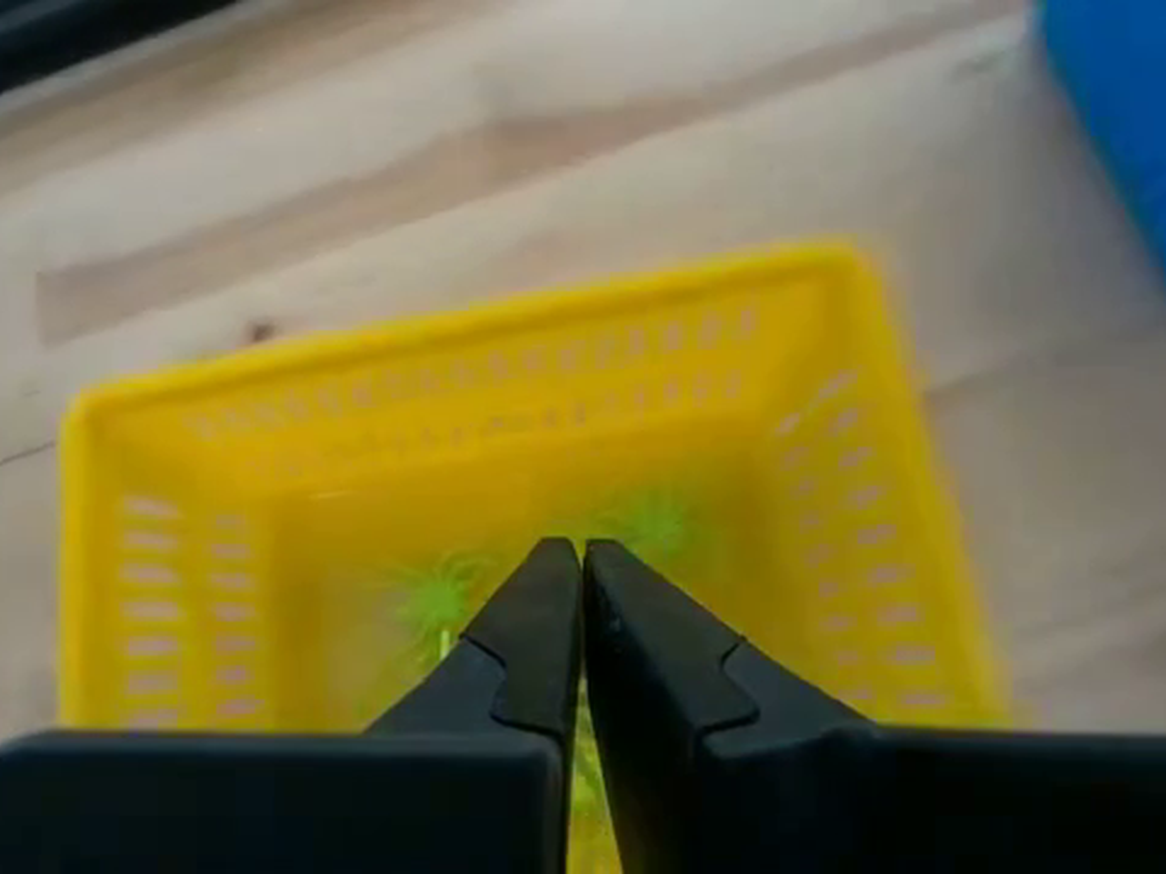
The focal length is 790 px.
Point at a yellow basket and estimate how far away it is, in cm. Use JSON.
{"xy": [457, 416], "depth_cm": 17.2}
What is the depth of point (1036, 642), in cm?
16.5
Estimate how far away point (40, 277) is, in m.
0.232
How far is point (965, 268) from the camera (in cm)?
18.7
